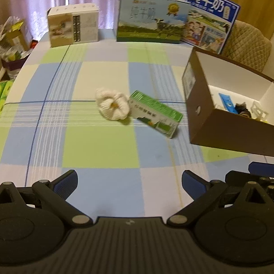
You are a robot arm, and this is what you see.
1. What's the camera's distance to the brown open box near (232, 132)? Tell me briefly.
The estimated depth of the brown open box near (232, 132) from the camera is 307 millimeters.
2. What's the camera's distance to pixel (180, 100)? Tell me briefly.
The estimated depth of pixel (180, 100) from the camera is 432 millimeters.
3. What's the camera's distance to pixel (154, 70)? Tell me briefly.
The estimated depth of pixel (154, 70) from the camera is 487 millimeters.
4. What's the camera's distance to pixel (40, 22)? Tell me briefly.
The estimated depth of pixel (40, 22) from the camera is 1075 millimeters.
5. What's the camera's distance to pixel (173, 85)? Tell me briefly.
The estimated depth of pixel (173, 85) from the camera is 461 millimeters.
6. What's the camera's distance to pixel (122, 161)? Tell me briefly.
The estimated depth of pixel (122, 161) from the camera is 314 millimeters.
